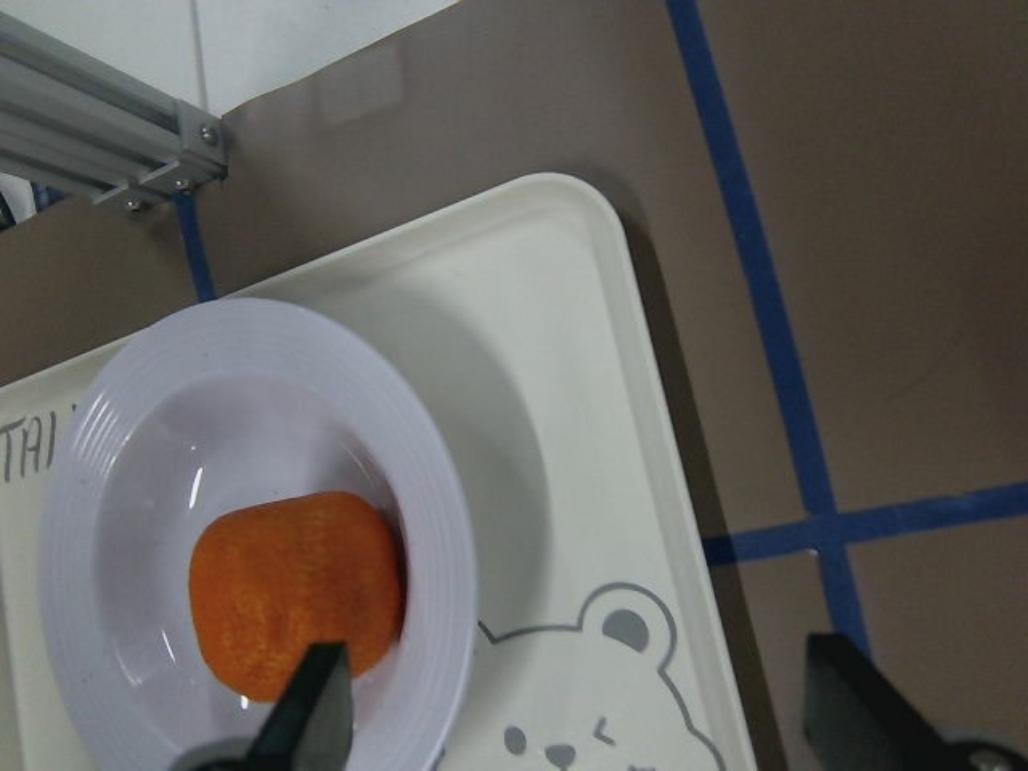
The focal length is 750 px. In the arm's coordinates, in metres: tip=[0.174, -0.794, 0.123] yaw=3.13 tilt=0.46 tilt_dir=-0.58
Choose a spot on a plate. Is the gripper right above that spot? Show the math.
Plate: pixel (241, 402)
Spot straight below the gripper: (674, 586)
Error right in the picture ≈ -0.174 m
Error up in the picture ≈ 0.074 m
Picture right, in the arm's axes = (cos(yaw), sin(yaw)) = (cos(3.13), sin(3.13)) = (-1.000, 0.012)
Picture up, in the arm's axes = (-sin(yaw), cos(yaw)) = (-0.012, -1.000)
Move = error right × picture right + error up × picture up = -0.174 × (-1.000, 0.012) + 0.074 × (-0.012, -1.000) = (0.173, -0.076) m
New position = tip + move = (0.174, -0.794) + (0.173, -0.076) = (0.347, -0.870) m
Distance to move = √(0.173² + (-0.076)²) = 0.189 m
Lined up (within 0.02 m)? 0.189 ≥ 0.02, so no
